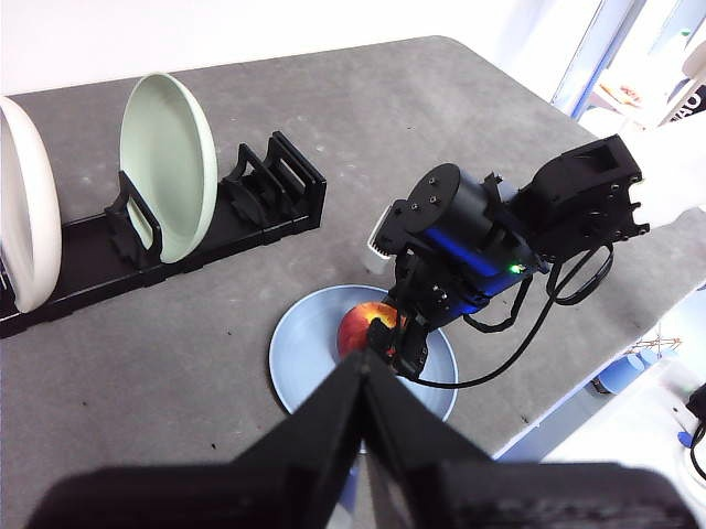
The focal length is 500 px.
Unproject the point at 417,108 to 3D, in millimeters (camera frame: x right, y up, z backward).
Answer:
(105, 291, -929)

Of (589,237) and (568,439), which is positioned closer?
(589,237)

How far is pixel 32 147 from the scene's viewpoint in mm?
397

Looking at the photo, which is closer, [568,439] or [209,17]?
[568,439]

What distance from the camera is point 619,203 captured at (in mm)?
350

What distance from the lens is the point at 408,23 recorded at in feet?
3.608

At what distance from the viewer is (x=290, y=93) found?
87.9 cm

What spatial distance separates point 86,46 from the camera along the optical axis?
2.437 ft

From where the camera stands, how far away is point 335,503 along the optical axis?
0.088 meters

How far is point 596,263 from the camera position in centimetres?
73.5

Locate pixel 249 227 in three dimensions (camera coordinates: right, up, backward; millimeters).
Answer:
(-141, 48, -634)

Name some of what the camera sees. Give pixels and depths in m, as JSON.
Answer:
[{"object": "pale green plate", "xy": [169, 165], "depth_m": 0.560}, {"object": "black plate rack", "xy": [270, 182], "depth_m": 0.625}]

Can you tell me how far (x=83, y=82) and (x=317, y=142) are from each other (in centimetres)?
36.9

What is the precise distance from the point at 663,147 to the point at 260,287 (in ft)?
1.374

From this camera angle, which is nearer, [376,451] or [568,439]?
[376,451]

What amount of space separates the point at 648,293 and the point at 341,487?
0.745 m

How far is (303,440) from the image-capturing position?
85mm

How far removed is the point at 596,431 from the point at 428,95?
67.1 cm
